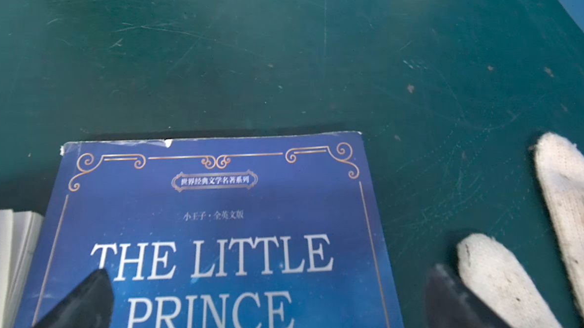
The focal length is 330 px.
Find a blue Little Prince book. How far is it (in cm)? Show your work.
Position in the image: (233, 231)
Endpoints: (29, 274), (391, 274)
Size in pixels = 391 - 29 = 362 px
Real size ~ 15.7 cm
Distance = focal length * real size / size in pixels = 330 * 15.7 / 362 = 14.3 cm
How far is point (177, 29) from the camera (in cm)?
22.7
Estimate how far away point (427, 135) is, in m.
0.196
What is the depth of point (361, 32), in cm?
23.6
